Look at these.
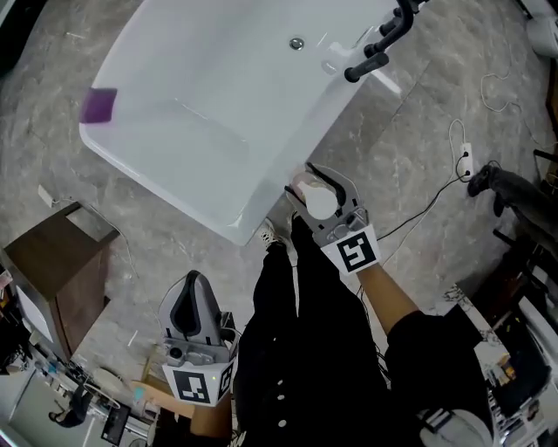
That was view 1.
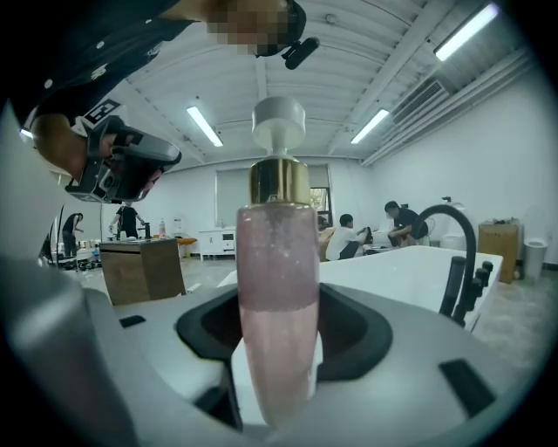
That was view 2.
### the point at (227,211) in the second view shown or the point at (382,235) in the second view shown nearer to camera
The point at (382,235) in the second view shown.

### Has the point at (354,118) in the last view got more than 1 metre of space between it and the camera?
Yes.

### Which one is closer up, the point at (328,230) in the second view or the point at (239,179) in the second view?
The point at (328,230) in the second view.

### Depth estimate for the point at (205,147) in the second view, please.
2.87 metres.

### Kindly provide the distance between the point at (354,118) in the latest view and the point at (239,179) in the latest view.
3.21 metres.

